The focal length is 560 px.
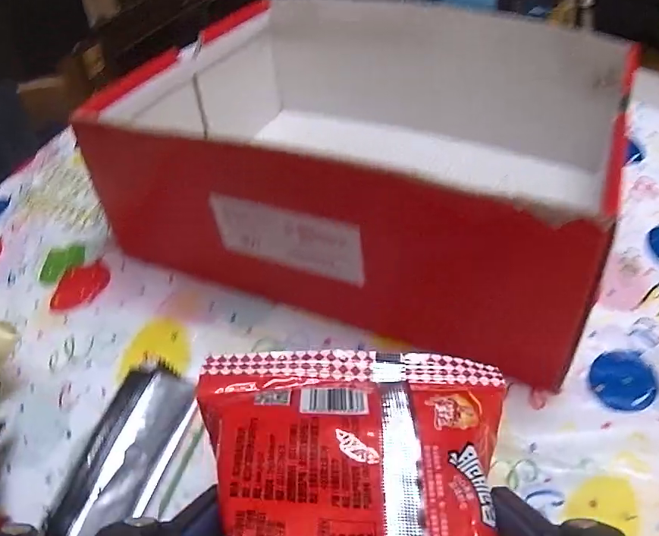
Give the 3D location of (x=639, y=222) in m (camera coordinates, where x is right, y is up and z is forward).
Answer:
(0.208, 0.038, 0.343)

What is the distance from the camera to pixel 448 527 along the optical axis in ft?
0.382

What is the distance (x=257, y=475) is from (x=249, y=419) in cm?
1.7

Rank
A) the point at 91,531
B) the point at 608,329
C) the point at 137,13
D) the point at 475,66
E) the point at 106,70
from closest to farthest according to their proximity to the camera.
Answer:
the point at 91,531
the point at 608,329
the point at 475,66
the point at 106,70
the point at 137,13

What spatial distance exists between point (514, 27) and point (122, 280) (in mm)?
307

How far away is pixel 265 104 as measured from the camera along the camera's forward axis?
1.507 ft

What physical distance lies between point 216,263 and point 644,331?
0.240 meters

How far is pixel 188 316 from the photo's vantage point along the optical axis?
31.4 cm

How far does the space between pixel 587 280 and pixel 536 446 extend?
0.083m

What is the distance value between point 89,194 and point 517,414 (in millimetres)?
361

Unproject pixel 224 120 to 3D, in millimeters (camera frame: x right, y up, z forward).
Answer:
(-80, 114, 418)

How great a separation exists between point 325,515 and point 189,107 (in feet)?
1.063

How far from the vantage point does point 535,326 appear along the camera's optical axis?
0.227m

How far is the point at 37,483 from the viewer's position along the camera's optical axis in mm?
244

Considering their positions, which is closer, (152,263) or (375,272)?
(375,272)

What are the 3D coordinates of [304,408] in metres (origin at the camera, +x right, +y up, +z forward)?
(-0.007, -0.036, 0.143)

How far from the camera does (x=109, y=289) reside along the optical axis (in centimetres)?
34.0

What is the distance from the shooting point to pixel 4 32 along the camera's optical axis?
6.190 feet

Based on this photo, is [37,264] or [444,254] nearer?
[444,254]

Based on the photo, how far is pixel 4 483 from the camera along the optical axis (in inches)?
9.69

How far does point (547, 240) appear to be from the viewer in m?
0.193

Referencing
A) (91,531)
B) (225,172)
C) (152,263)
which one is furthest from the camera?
(152,263)
